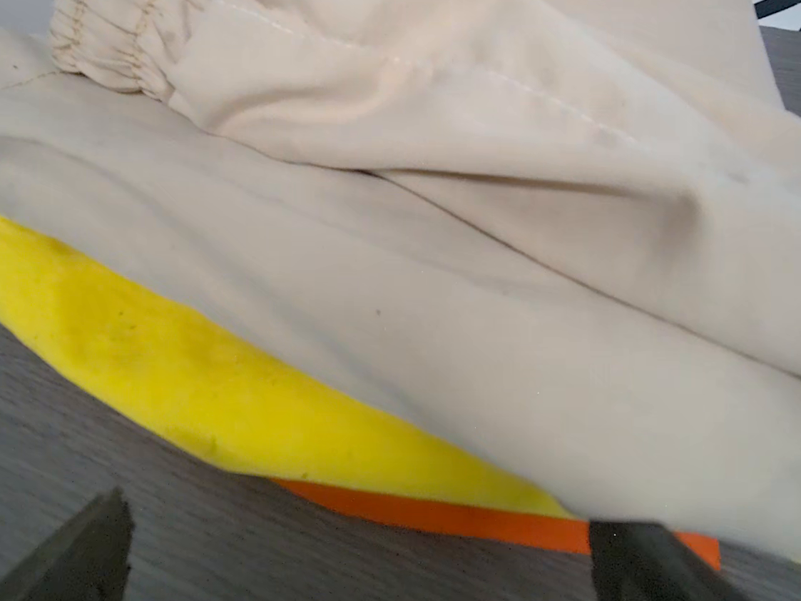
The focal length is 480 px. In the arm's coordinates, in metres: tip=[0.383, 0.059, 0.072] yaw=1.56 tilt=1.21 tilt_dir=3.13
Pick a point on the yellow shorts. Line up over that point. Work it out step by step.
Yellow shorts: at (172, 373)
Spot straight below the gripper: (347, 588)
Offset right in the picture ≈ -0.047 m
Offset up in the picture ≈ 0.039 m
Picture right, in the arm's axes = (cos(yaw), sin(yaw)) = (cos(1.56), sin(1.56)) = (0.011, 1.000)
Picture up, in the arm's axes = (-sin(yaw), cos(yaw)) = (-1.000, 0.011)
Move = offset right × picture right + offset up × picture up = -0.047 × (0.011, 1.000) + 0.039 × (-1.000, 0.011) = (-0.040, -0.047) m
Target = tip + move = (0.383, 0.059) + (-0.040, -0.047) = (0.343, 0.012) m
Distance to move = √((-0.040)² + (-0.047)²) = 0.062 m
Lined up before the move (within 0.02 m)? 0.062 ≥ 0.02, so no
